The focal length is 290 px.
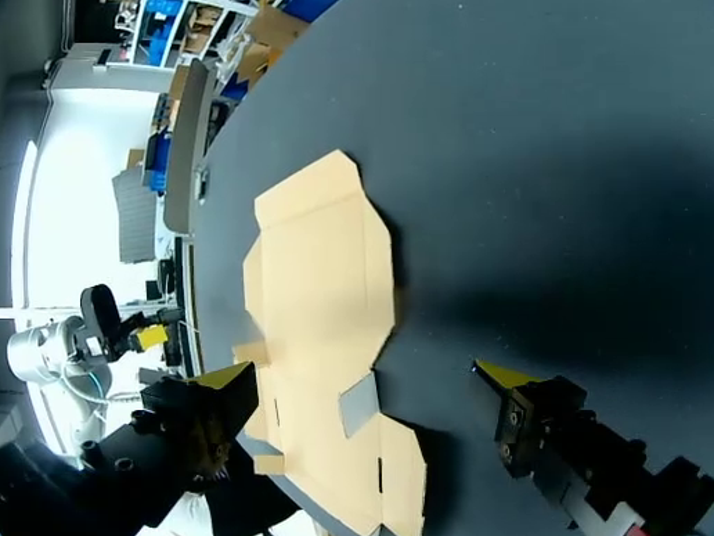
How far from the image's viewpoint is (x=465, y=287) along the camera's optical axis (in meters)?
0.161

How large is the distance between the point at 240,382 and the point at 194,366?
56.28 inches

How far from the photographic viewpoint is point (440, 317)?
17.4 cm

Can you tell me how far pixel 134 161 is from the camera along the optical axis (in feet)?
7.823

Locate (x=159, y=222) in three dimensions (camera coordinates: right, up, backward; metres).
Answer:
(-1.716, 0.392, -2.094)

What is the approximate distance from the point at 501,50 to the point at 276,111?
12.05 inches

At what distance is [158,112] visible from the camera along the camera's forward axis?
2.306m

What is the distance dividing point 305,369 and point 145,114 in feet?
12.035

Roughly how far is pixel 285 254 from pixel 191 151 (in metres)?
1.851

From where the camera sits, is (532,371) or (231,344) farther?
(231,344)

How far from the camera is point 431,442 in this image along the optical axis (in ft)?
0.578

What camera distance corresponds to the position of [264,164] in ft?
1.187

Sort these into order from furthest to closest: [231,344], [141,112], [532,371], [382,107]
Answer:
[141,112] → [231,344] → [382,107] → [532,371]

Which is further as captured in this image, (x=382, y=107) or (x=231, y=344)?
(x=231, y=344)

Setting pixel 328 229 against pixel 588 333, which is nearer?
pixel 588 333

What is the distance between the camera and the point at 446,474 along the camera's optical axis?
164mm

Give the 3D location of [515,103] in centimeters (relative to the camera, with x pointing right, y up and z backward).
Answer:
(9.0, 9.4, -12.9)

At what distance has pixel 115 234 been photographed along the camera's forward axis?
7.462 ft

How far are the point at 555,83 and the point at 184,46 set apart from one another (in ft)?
10.840

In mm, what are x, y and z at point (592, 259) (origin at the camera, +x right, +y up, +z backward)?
(113, 4, -106)

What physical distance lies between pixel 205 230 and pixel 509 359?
66.3 cm

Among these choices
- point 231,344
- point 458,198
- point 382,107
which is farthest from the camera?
point 231,344

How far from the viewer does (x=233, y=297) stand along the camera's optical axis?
1.503 feet
